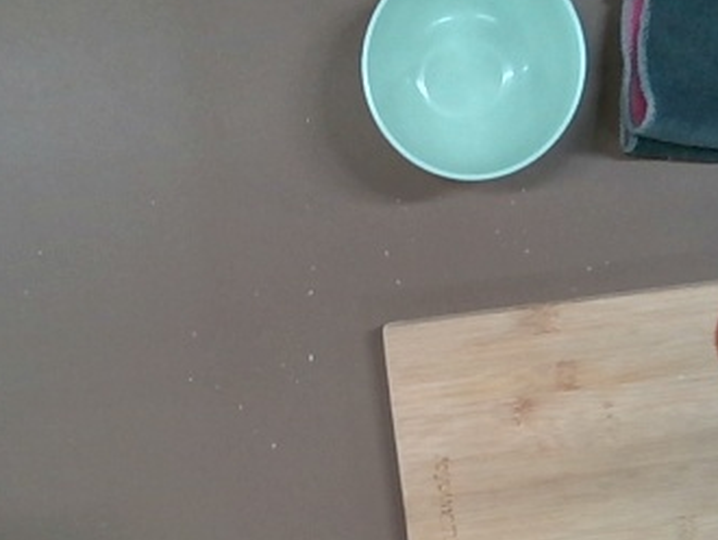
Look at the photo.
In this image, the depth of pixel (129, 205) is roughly 0.522m.
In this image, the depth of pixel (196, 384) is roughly 0.533m.
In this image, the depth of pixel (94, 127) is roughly 0.517m.
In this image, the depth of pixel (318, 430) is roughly 0.536m.
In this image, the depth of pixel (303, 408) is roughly 0.535m.
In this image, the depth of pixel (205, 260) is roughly 0.525m.
